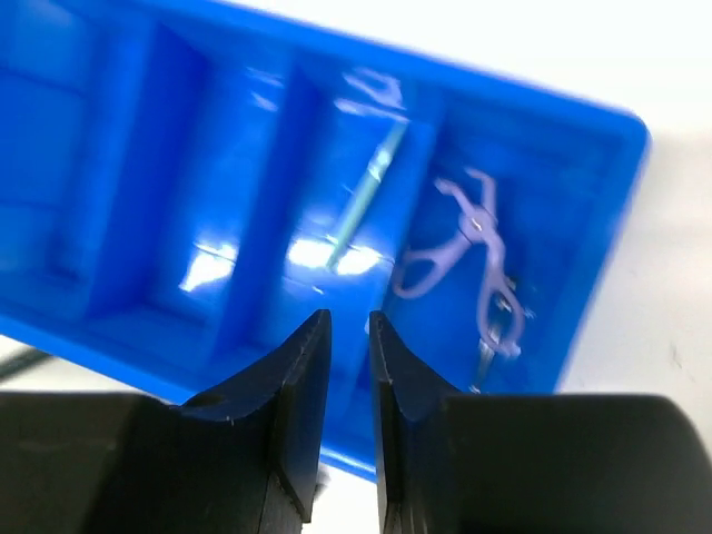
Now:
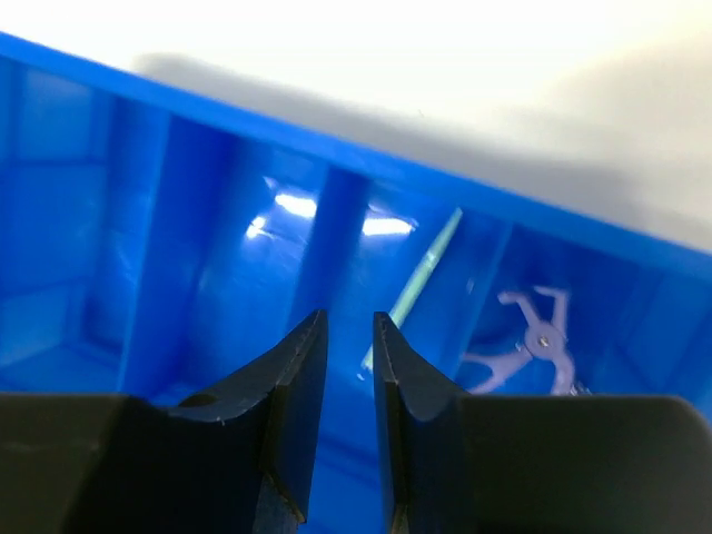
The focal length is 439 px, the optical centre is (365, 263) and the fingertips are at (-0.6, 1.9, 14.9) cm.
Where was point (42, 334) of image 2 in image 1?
[12, 255]
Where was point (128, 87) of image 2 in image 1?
out of view
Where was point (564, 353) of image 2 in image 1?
[495, 233]
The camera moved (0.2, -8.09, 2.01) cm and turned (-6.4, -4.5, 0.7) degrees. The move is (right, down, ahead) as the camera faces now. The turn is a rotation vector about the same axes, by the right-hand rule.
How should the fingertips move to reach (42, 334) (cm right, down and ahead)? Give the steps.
Same point in image 1: (12, 255)
Lens distortion: small
With the camera's turn undone = (12, 255) rotated by (6.4, 4.5, -0.7) degrees = (63, 211)
Shift in y = 211 - 334 = -123 px
Pixels from centre = 211 - 263 = -52 px
Depth = (focal length * move down - pixels from centre * move ahead) / shift = (439 * (-8.09) - (-52) * 2.01) / (-123) = (-3551.51 - (-104.52)) / (-123) = -3446.99 / (-123) = 28.0 cm
Right of the camera: about -21.0 cm
Down from the camera: about 4.6 cm
Offset = (right, down, depth) - fingertips = (-21.0, 4.6, 28.0) - (-0.6, 1.9, 14.9) = (-20.4, 2.7, 13.1) cm
Is that point where the fingertips would close? no
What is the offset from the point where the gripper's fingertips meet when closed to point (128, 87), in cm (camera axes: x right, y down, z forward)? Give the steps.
Same point in image 1: out of view, so can't triangulate
Estimated depth: about 17.8 cm
Right of the camera: about -9.8 cm
Down from the camera: about -7.3 cm
Offset = (right, down, depth) - fingertips = (-9.8, -7.3, 17.8) - (-0.6, 1.9, 14.9) = (-9.2, -9.2, 2.9) cm
Is that point where the fingertips would close? no
